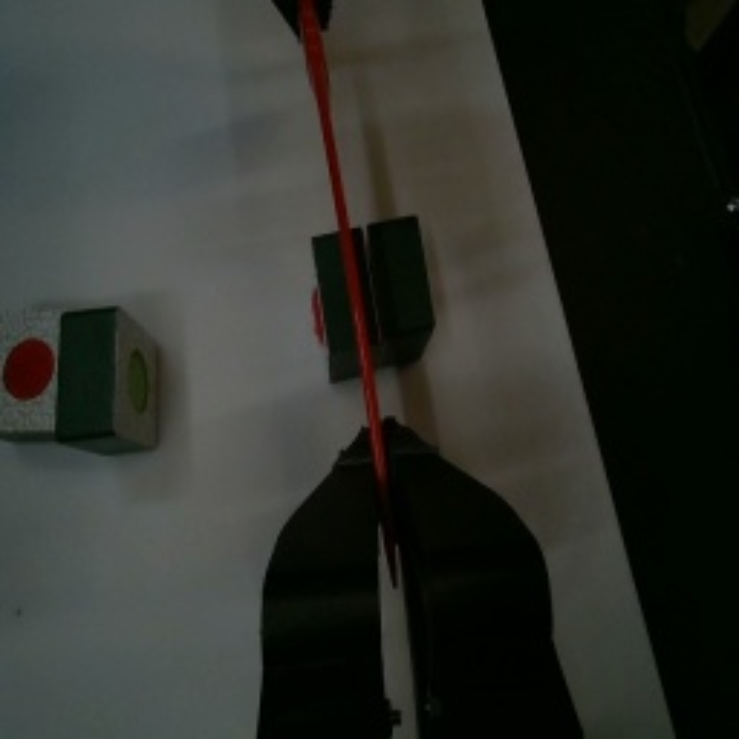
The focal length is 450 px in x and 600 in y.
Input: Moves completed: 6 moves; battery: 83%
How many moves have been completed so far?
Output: 6 moves have been completed so far.
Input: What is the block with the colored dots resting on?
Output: A white surface
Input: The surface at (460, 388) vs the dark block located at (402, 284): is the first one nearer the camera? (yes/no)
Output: no
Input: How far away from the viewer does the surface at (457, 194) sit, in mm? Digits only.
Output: 190
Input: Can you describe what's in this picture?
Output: A black gripper holds a thin red strip above a white surface with dark green blocks and speckled faces with colored dots, in dim light.
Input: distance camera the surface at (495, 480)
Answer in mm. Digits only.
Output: 169
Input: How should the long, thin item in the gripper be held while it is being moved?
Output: Grip it gently but firmly so it doesn't bend, twist or slip.
